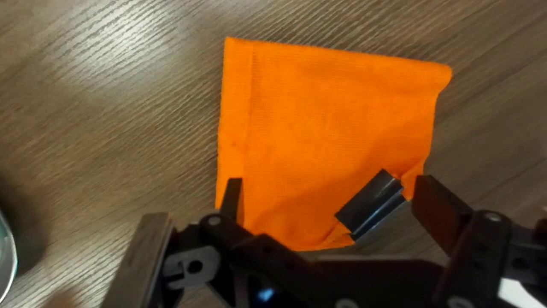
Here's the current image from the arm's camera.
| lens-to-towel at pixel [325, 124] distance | 9.2 inches |
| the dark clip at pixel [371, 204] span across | 1.1 inches |
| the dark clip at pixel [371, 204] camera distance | 9.3 inches |
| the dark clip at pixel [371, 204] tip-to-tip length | 2.1 inches |
